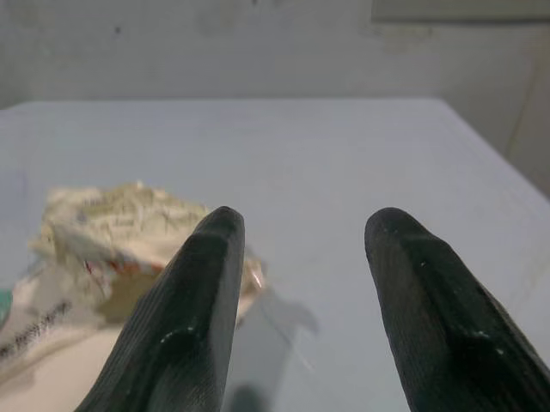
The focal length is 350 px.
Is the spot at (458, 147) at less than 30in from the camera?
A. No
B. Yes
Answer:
B. Yes
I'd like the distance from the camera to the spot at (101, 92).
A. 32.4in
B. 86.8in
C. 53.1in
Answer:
A. 32.4in
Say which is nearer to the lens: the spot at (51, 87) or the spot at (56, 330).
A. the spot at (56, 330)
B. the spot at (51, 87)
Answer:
A. the spot at (56, 330)
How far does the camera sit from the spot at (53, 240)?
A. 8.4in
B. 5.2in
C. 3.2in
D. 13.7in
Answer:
A. 8.4in
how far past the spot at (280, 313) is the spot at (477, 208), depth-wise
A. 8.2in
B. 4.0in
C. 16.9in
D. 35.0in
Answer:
B. 4.0in
